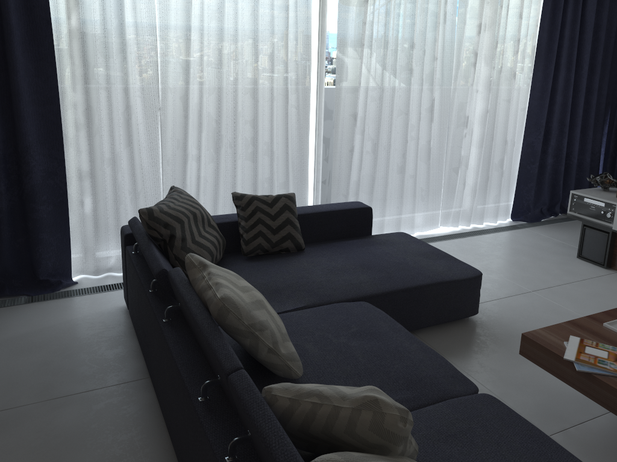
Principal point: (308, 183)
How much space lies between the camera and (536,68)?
15.8ft

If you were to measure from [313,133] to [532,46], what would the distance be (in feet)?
7.27

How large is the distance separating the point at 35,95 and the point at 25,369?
5.11 ft

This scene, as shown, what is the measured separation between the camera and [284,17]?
3724mm

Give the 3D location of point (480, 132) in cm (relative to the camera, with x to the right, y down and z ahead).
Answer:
(152, -46, 471)

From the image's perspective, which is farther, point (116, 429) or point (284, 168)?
point (284, 168)

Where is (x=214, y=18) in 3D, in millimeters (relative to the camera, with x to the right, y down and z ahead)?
(-630, -1105, 3554)

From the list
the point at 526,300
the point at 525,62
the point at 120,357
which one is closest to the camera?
the point at 120,357

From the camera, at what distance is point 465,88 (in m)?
4.53

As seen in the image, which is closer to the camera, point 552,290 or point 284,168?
point 552,290

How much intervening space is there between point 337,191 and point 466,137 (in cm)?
133

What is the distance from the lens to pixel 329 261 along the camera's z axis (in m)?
3.06

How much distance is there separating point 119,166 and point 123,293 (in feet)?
2.70

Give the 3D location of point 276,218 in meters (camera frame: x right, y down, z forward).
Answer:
(-0.19, 0.21, 3.20)

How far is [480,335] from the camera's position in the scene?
9.71ft

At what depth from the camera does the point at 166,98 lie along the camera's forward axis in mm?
3522

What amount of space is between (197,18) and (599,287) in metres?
3.28

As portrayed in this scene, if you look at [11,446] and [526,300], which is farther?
[526,300]

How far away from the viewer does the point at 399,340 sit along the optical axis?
7.48ft

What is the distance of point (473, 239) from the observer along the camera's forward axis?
459cm

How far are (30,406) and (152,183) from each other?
65.3 inches

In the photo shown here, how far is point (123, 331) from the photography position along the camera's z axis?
2.89 m

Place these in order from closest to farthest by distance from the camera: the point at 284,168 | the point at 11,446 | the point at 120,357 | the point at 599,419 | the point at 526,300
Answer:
the point at 11,446 < the point at 599,419 < the point at 120,357 < the point at 526,300 < the point at 284,168
